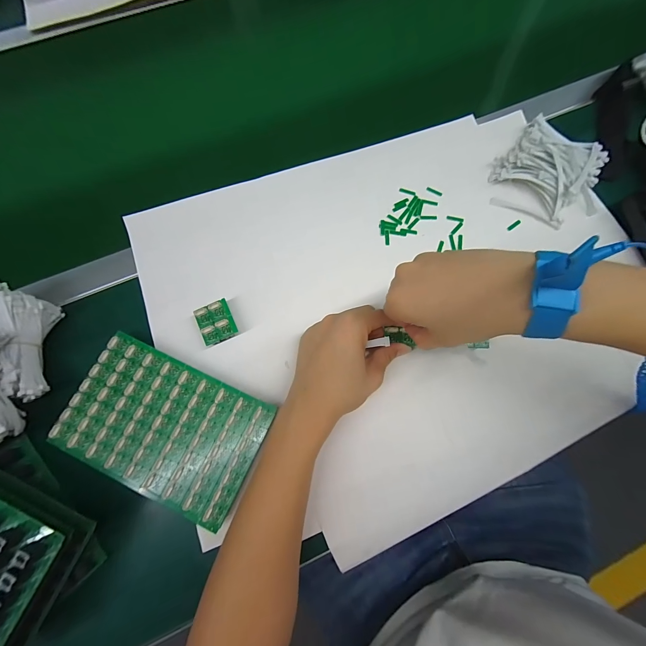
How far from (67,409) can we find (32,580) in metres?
0.133

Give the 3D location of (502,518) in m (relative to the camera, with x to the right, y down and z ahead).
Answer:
(0.259, 0.281, 0.428)

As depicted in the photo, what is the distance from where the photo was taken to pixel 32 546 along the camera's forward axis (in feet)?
0.730

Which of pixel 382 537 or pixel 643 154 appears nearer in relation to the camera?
pixel 382 537

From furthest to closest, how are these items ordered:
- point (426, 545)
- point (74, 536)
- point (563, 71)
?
point (563, 71) → point (426, 545) → point (74, 536)

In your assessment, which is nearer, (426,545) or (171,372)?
(171,372)

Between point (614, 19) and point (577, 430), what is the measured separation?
62.85 inches

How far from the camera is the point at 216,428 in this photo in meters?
0.294

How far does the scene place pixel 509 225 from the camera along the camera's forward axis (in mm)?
374

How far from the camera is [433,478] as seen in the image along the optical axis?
296 mm

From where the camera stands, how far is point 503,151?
398 mm

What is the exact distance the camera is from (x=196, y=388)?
302 millimetres

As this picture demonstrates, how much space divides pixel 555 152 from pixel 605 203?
9.8 cm

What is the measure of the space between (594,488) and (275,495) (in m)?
1.255

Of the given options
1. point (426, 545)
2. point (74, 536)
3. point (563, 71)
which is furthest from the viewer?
point (563, 71)

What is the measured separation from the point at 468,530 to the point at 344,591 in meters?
0.192

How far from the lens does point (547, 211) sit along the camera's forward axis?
0.375 metres

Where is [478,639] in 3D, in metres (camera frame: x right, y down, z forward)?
(0.139, 0.284, 0.266)

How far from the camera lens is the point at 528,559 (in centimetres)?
40.7

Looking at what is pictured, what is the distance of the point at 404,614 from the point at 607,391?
37.0 cm

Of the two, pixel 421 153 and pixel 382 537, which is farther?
pixel 421 153

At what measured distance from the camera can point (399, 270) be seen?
0.797 feet

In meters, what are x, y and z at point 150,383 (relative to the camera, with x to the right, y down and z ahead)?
(-0.176, 0.062, 0.304)
